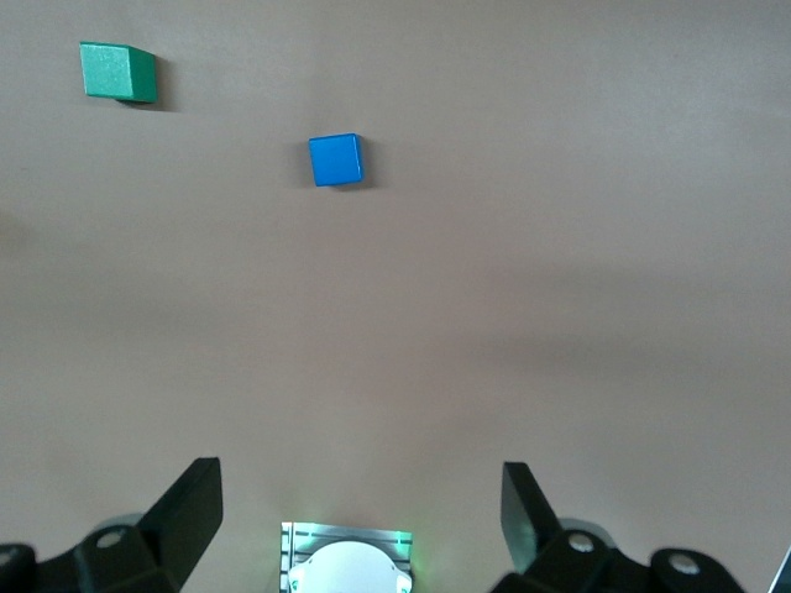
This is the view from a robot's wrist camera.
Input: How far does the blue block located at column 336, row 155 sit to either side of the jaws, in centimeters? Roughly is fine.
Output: left: 5 cm
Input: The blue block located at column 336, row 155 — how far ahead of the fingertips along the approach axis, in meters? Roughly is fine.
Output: 0.35 m
